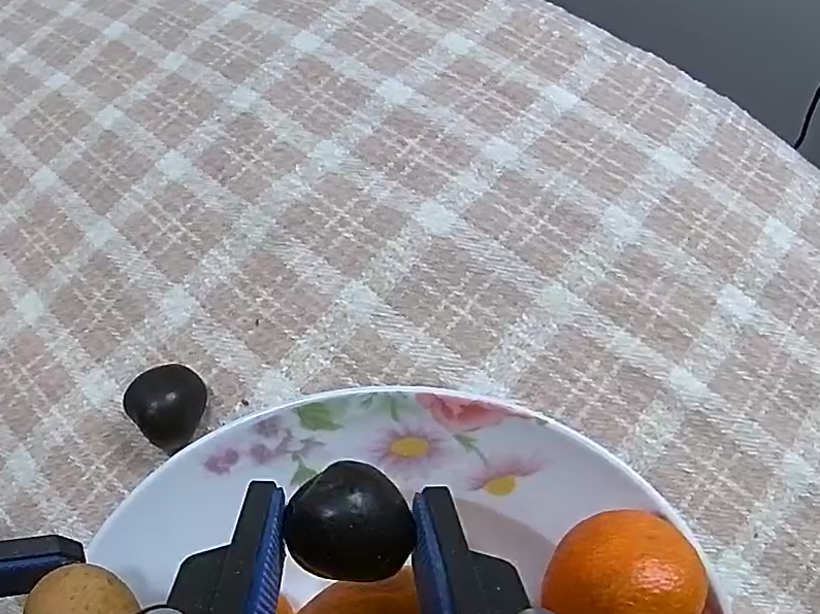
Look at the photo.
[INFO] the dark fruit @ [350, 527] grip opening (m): 0.023
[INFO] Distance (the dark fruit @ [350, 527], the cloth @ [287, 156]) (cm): 16.0
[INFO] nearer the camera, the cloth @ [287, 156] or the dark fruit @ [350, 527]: dark fruit
